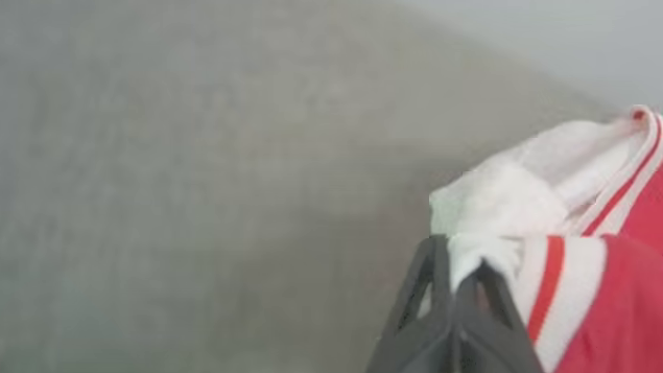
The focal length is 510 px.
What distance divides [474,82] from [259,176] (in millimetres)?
167

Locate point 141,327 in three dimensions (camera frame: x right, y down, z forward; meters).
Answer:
(-0.058, 0.045, 0.182)

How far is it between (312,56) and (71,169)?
125mm

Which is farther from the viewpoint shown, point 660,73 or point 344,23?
point 660,73

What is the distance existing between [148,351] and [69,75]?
11.3 cm

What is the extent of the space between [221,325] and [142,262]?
34 mm

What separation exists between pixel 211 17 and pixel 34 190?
11.8 centimetres

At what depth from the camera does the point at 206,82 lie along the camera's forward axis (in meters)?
0.24

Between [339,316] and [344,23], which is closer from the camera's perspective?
[339,316]

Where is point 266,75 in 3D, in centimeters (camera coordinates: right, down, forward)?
(-3.0, -5.3, 25.8)

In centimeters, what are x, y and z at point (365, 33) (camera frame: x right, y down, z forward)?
(2.0, -9.1, 30.8)

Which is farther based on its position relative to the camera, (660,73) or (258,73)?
(660,73)

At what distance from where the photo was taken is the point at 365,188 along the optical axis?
23.9 cm

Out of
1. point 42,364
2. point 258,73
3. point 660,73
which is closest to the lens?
point 42,364

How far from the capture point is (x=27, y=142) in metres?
0.20

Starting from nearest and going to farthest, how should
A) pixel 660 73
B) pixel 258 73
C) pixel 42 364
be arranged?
pixel 42 364 → pixel 258 73 → pixel 660 73

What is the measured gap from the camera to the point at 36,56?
0.22 m

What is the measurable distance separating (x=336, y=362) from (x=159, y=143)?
108 millimetres

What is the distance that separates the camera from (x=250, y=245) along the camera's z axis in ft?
0.68

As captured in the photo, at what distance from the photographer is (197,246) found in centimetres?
20.1

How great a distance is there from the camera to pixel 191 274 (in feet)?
0.64

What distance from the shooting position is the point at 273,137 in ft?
0.78

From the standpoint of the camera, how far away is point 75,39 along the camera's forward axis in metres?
0.23
